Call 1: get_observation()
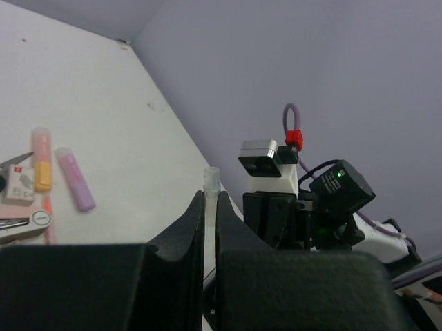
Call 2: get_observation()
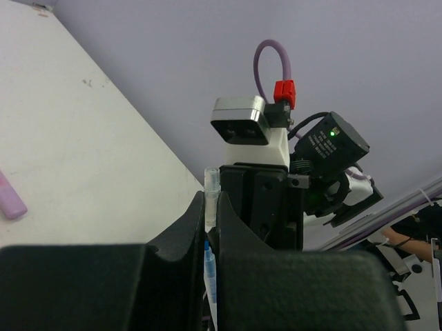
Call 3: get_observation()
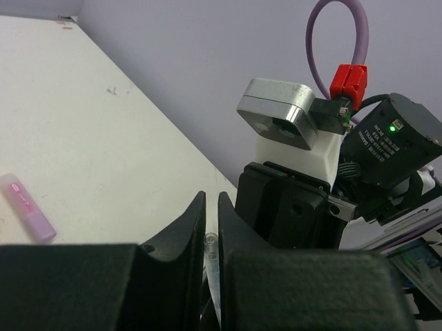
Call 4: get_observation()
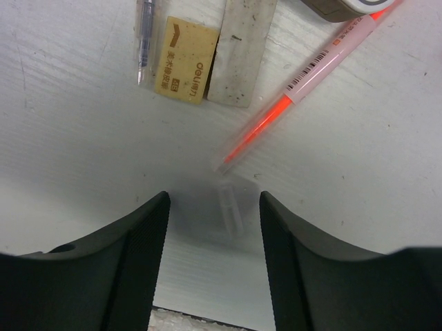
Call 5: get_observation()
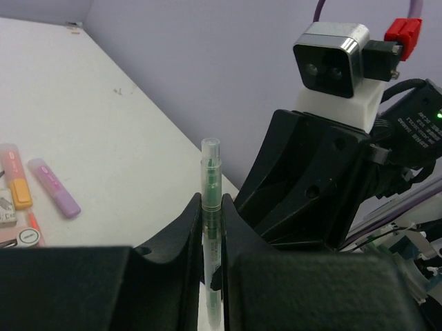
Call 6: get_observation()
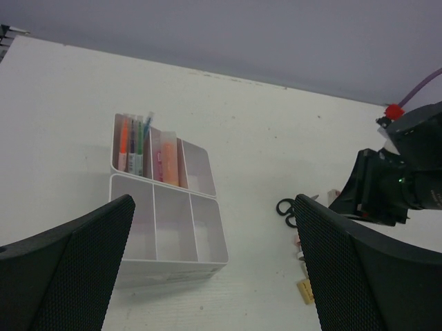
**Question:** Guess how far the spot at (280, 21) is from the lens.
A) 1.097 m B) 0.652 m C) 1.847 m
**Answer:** B

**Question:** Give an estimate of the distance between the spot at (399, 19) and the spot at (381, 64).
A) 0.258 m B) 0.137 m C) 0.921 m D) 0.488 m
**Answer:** B

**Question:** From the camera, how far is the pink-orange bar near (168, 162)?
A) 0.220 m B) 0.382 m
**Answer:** B

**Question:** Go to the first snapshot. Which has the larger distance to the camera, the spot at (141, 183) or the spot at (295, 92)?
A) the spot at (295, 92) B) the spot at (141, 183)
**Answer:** A

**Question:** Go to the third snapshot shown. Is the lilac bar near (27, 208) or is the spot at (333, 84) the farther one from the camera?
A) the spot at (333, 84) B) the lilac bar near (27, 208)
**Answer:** B

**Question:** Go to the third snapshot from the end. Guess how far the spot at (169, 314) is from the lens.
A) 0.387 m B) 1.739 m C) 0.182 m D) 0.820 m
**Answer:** C

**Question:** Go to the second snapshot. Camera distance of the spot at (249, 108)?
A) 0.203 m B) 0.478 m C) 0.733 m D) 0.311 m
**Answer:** A

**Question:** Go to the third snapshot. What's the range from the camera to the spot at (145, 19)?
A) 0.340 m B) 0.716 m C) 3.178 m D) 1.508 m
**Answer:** B

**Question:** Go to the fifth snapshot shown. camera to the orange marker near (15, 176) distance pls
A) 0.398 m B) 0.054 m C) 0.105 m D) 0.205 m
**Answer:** A

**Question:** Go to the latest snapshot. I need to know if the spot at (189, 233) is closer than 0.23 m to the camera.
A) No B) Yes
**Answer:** A

